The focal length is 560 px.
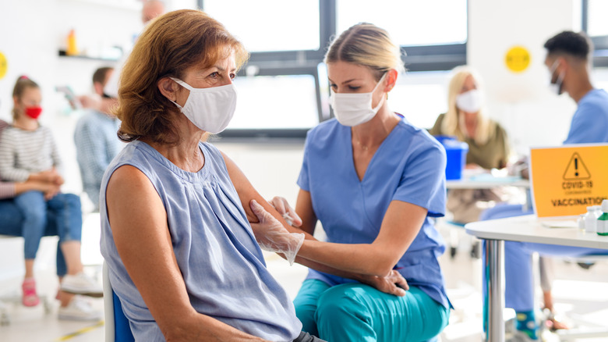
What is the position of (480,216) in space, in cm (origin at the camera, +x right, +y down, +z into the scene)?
(105, 27, 335)

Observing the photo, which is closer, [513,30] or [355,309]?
[355,309]

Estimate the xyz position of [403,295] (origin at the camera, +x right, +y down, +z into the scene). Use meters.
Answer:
(0.26, 0.33, 1.50)

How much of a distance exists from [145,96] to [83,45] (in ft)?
11.8

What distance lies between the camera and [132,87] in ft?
3.82

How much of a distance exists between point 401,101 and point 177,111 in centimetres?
391

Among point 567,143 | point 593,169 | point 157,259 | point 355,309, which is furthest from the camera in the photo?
point 567,143

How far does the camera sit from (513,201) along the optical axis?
3887mm

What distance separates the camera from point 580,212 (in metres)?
1.78

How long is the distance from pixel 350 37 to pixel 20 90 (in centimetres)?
239

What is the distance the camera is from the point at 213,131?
4.22 ft

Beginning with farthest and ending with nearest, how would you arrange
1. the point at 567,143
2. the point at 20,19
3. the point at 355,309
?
the point at 20,19 > the point at 567,143 > the point at 355,309

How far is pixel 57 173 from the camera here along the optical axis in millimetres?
3324

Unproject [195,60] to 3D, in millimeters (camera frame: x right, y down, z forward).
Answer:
(-225, -229, 1170)

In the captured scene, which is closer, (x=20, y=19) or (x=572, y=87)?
(x=572, y=87)

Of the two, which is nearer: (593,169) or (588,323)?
(593,169)

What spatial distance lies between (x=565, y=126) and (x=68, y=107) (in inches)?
145

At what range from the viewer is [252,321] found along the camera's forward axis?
114 centimetres

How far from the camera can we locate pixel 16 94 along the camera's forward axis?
3262mm

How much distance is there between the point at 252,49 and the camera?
539 cm

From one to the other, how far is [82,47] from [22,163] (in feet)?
4.56

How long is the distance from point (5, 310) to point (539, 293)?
9.77ft

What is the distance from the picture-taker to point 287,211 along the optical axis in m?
1.54
